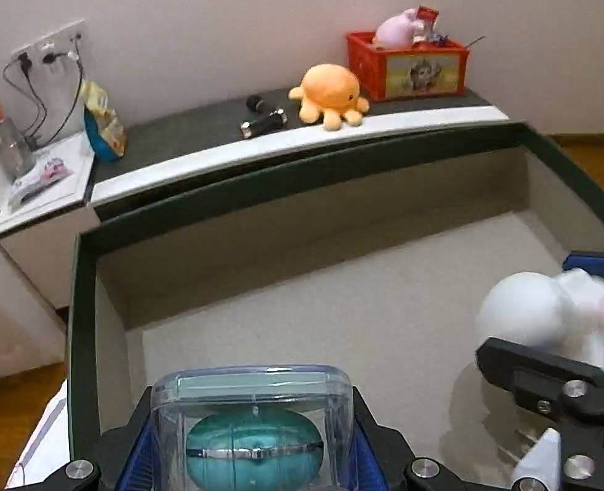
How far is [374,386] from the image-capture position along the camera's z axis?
0.515 feet

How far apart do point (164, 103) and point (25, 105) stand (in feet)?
1.428

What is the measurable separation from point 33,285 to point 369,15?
4.251 ft

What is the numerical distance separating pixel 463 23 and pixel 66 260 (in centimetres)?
149.0

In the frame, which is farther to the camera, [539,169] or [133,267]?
[539,169]

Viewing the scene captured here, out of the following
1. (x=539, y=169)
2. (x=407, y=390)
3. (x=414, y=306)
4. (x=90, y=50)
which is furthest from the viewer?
(x=90, y=50)

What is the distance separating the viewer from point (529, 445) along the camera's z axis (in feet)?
0.425

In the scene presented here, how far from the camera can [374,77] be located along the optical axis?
3.265 feet

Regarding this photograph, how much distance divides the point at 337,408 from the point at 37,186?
1.011 meters

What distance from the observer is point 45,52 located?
31.00 inches

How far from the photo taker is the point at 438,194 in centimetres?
21.5

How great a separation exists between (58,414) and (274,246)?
0.146 meters

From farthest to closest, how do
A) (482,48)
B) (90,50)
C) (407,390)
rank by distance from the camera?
(482,48) > (90,50) > (407,390)

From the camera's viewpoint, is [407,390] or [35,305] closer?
[407,390]

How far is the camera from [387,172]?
198mm

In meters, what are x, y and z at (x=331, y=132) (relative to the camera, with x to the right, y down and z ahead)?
(0.076, -0.274, 0.895)

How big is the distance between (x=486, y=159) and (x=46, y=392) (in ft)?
3.904

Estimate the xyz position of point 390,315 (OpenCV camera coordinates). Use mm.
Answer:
(44, 33, 181)

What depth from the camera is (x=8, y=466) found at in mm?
698

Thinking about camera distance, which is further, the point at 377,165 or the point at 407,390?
the point at 377,165

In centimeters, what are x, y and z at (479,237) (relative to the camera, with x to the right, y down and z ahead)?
(10.9, -0.8, 21.5)

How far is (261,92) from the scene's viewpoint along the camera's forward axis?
1100 mm

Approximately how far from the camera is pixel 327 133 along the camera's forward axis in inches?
35.15
